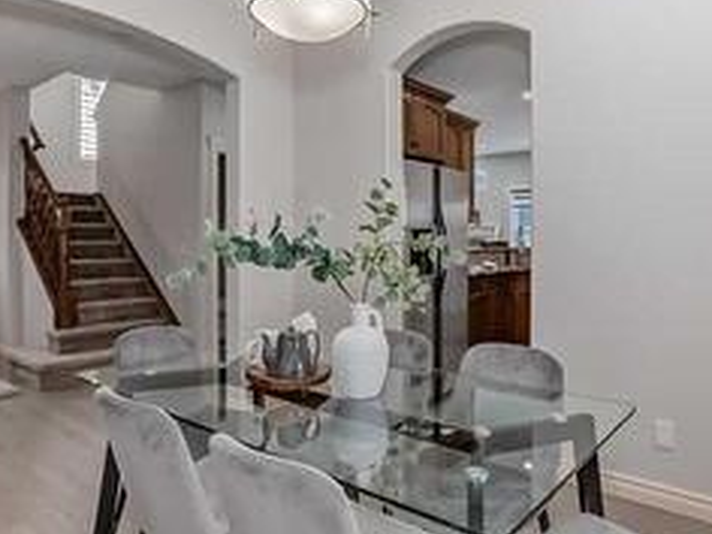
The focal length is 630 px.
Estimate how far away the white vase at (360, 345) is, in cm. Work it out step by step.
Edges: (360, 302), (360, 400)
True size ~ 31.1 cm
Apparent size = 400 - 302 = 98 px
Depth = focal length * true size / apparent size = 630 * 31.1 / 98 = 199.9 cm
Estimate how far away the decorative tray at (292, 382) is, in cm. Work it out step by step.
Edges: (245, 380), (329, 382)
True size ~ 27.5 cm
Apparent size = sqrt((329 - 245)**2 + (382 - 380)**2) = 84 px
Depth = focal length * true size / apparent size = 630 * 27.5 / 84 = 206.2 cm
